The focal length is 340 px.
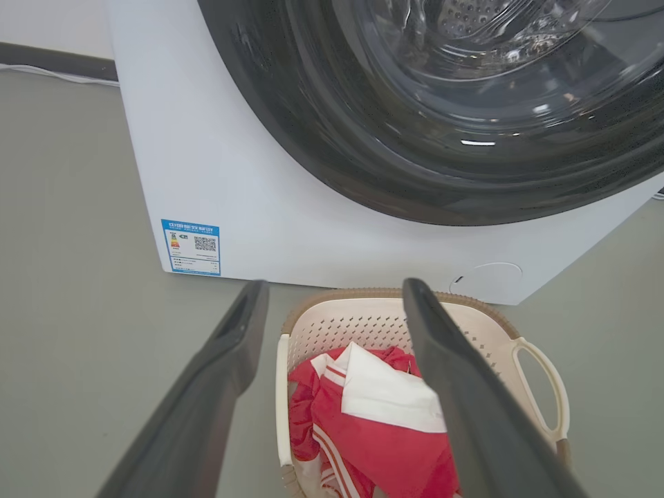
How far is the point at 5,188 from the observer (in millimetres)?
596

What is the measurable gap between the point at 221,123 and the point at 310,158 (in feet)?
0.318

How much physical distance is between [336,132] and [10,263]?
54.1cm

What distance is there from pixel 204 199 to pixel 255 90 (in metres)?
0.181

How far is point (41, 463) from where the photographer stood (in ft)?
1.199

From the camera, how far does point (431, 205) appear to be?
384 mm

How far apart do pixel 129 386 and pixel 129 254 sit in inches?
8.94

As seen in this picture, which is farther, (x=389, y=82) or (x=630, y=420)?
(x=630, y=420)

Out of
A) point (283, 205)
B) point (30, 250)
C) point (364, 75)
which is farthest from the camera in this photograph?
point (30, 250)

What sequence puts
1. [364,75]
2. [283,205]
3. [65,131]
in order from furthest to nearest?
[65,131], [283,205], [364,75]

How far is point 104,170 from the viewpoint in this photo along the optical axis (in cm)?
68.0

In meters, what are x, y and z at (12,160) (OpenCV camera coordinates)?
(-0.600, -0.166, 0.642)

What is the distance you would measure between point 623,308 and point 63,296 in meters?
1.162

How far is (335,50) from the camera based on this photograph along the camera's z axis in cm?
28.5

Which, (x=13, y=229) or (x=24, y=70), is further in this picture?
(x=24, y=70)

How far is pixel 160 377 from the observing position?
1.490ft

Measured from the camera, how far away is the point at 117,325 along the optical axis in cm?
48.8

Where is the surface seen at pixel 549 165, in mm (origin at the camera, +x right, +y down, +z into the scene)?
(230, -89, 357)

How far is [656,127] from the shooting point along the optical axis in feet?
1.041

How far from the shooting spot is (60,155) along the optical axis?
678 mm

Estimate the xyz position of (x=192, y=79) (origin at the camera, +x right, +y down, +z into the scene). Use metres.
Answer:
(-0.125, -0.153, 0.314)

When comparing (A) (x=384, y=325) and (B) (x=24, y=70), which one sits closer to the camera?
(A) (x=384, y=325)

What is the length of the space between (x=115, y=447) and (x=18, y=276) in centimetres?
30.7
